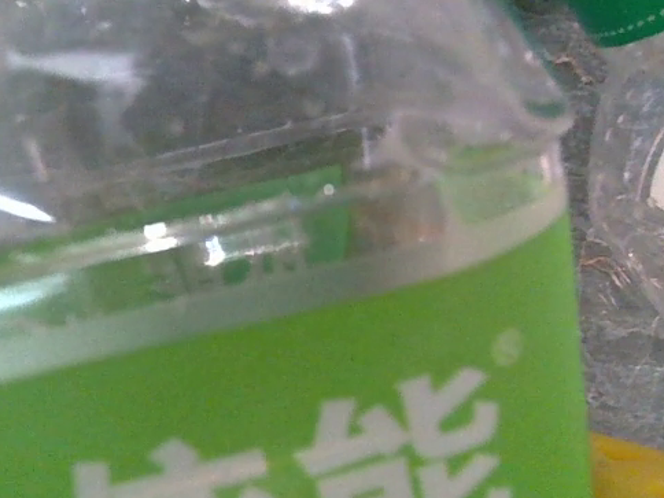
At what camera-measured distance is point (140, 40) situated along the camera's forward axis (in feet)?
0.249

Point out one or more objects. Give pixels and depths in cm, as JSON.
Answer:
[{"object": "lime-green label", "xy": [305, 447], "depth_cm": 4.6}]

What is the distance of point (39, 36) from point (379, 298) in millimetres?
63

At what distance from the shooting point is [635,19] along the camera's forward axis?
53 mm

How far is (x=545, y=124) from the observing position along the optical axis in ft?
0.280

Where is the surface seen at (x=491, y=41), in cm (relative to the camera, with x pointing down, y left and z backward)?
(-3.2, -2.4, -8.2)

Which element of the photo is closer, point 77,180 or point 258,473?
point 258,473

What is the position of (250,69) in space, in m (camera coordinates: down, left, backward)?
(-0.026, 0.012, -0.078)

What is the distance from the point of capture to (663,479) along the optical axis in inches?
2.76

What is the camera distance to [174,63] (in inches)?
3.03

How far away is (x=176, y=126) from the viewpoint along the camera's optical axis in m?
0.079

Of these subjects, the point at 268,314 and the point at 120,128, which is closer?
the point at 268,314

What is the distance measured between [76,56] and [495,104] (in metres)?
0.062

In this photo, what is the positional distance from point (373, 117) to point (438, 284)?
42mm

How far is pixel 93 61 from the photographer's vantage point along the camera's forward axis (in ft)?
0.248

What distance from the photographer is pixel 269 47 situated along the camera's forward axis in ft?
0.256

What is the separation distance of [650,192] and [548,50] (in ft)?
0.102

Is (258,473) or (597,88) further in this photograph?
(597,88)
